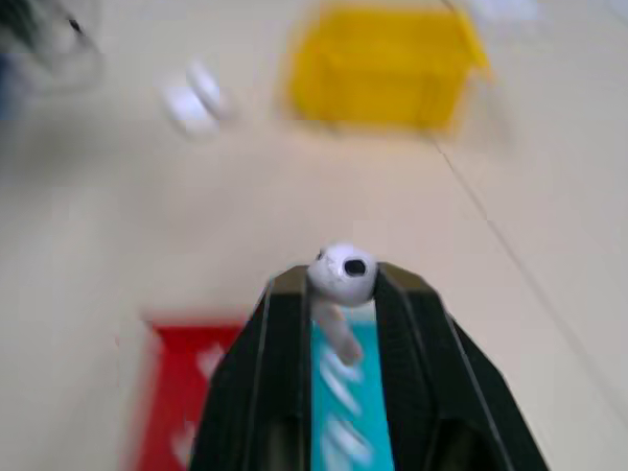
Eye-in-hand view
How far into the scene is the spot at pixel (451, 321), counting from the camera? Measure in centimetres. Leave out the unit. 7
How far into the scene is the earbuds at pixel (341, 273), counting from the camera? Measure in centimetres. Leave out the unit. 9
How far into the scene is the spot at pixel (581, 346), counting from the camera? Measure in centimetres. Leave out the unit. 26
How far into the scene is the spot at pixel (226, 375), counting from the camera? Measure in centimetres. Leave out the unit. 6
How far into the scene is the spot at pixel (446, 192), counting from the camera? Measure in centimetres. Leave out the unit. 34
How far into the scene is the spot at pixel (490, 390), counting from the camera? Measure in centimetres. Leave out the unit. 6
